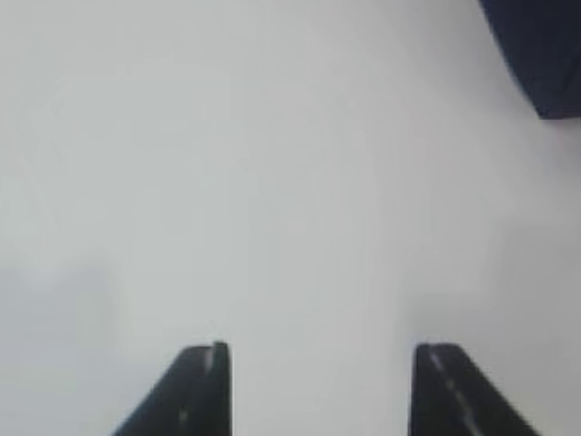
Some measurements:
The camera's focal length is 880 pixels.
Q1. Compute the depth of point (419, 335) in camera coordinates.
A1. Around 0.348 m.

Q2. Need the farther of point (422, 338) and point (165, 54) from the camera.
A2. Point (165, 54) is deeper.

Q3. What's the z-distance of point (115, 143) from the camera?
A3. I'd estimate 0.402 m.

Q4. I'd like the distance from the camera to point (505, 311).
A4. Depth: 0.353 m.

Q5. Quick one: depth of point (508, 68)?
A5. Depth: 0.425 m.

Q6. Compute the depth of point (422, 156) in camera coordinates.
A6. Point (422, 156) sits about 0.396 m away.

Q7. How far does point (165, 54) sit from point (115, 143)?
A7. About 0.059 m.

